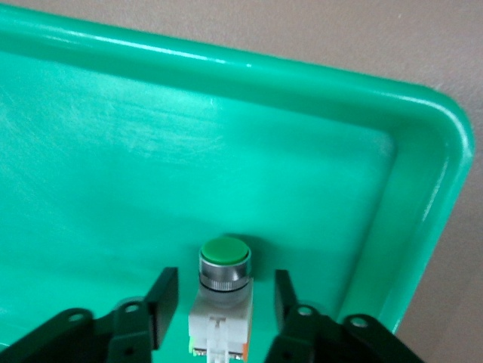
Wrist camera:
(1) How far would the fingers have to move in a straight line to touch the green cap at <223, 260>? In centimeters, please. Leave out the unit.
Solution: 3.3
